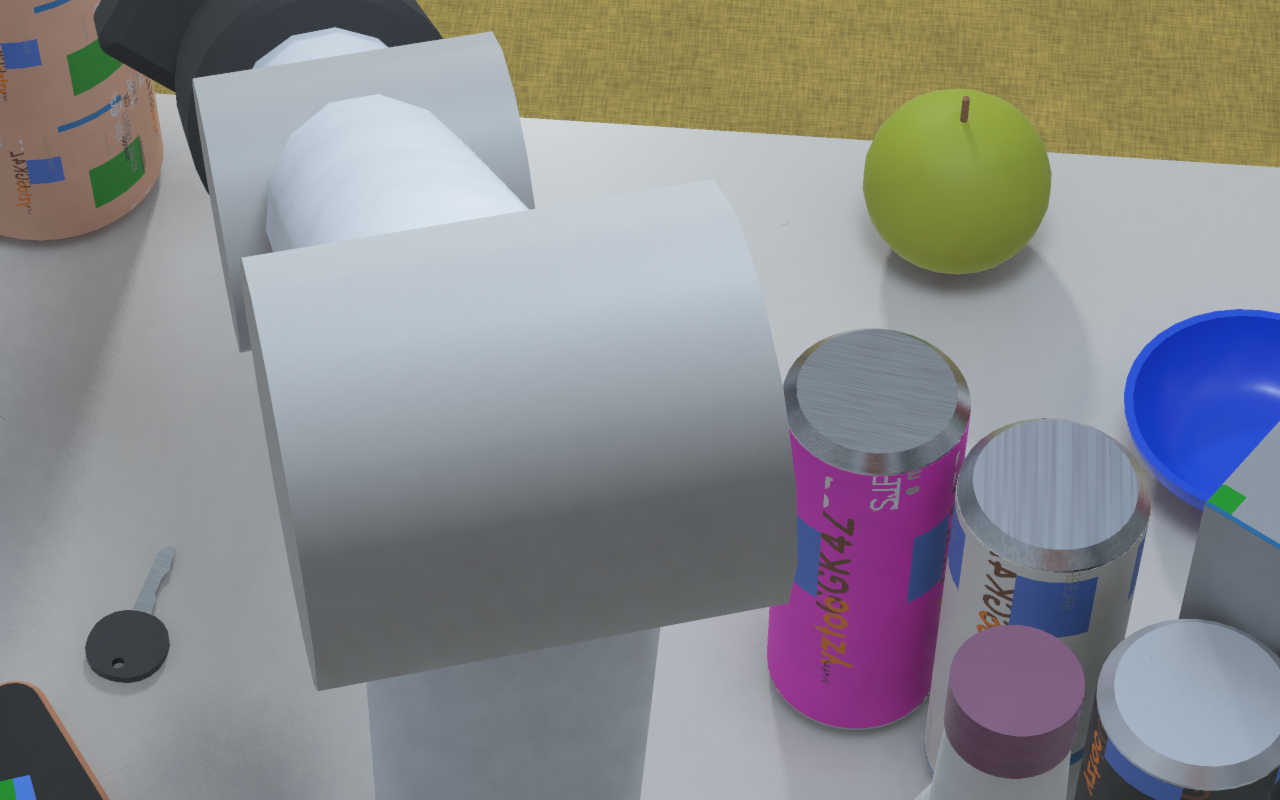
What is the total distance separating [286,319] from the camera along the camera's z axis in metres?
0.441

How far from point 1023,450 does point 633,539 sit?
1.418ft

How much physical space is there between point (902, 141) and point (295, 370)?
636 mm

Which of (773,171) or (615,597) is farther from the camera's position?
(773,171)

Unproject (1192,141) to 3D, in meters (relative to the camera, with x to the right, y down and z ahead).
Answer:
(0.373, -0.175, 2.122)

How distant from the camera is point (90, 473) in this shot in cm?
102.8

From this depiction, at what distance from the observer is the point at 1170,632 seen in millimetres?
824

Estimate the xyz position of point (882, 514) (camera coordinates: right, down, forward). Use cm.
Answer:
(6.8, 3.2, 87.7)

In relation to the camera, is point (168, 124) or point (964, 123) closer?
point (964, 123)

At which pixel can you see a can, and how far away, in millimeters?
(868, 525), 880 millimeters

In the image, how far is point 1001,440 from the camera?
86.5cm

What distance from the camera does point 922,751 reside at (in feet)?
3.148

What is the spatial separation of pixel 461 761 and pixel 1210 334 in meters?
0.573

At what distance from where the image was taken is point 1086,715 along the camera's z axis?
903mm

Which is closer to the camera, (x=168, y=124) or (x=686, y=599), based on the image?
(x=686, y=599)

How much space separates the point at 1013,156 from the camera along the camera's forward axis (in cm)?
104.6

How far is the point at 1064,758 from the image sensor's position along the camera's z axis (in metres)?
0.704

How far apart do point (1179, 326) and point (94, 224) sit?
1.220ft
